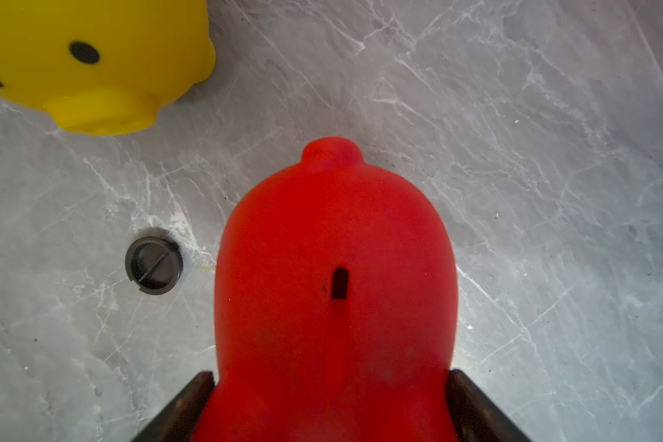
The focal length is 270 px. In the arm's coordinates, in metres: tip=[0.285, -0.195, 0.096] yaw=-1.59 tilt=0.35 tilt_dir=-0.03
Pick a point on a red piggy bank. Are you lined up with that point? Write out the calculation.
Red piggy bank: pixel (310, 255)
Where the gripper would land: (332, 300)
Error right in the image ≈ -0.006 m
Error up in the image ≈ 0.047 m
Image right, in the arm's axes = (cos(yaw), sin(yaw)) = (cos(-1.59), sin(-1.59)) = (-0.019, -1.000)
Image up, in the arm's axes = (-sin(yaw), cos(yaw)) = (1.000, -0.019)
Move = error right × image right + error up × image up = -0.006 × (-0.019, -1.000) + 0.047 × (1.000, -0.019) = (0.047, 0.005) m
Target = tip + move = (0.285, -0.195) + (0.047, 0.005) = (0.332, -0.190) m
Distance to move = √(0.047² + 0.005²) = 0.047 m
Lined up (within 0.02 m)? 0.047 ≥ 0.02, so no
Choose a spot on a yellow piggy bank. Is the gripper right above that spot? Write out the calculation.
Yellow piggy bank: pixel (94, 60)
Where the gripper would land: (332, 300)
Error right in the image ≈ -0.081 m
Error up in the image ≈ 0.106 m
Image right, in the arm's axes = (cos(yaw), sin(yaw)) = (cos(-1.59), sin(-1.59)) = (-0.019, -1.000)
Image up, in the arm's axes = (-sin(yaw), cos(yaw)) = (1.000, -0.019)
Move = error right × image right + error up × image up = -0.081 × (-0.019, -1.000) + 0.106 × (1.000, -0.019) = (0.108, 0.079) m
Target = tip + move = (0.285, -0.195) + (0.108, 0.079) = (0.393, -0.116) m
Distance to move = √(0.108² + 0.079²) = 0.134 m
Lined up (within 0.02 m)? 0.134 ≥ 0.02, so no
